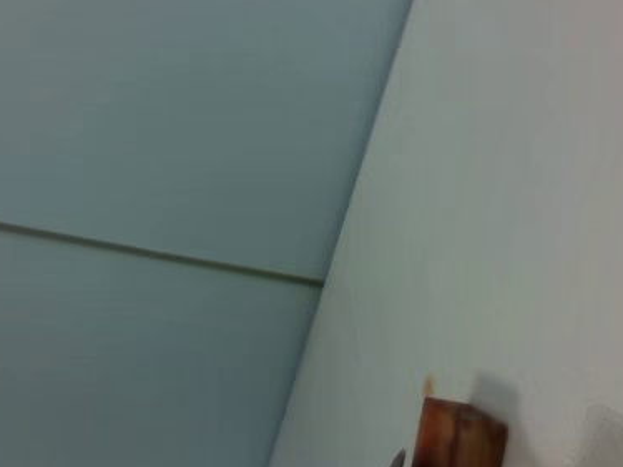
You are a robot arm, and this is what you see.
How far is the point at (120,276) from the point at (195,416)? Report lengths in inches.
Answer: That's roughly 3.3 inches.
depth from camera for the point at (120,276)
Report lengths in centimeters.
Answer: Close to 47.6 centimeters.
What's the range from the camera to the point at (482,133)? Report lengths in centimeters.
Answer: 35.0 centimeters or so.
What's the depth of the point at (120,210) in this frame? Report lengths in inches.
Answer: That's 18.4 inches.
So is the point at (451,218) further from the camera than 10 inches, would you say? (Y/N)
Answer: Y
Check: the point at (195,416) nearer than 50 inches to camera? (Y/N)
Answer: Y
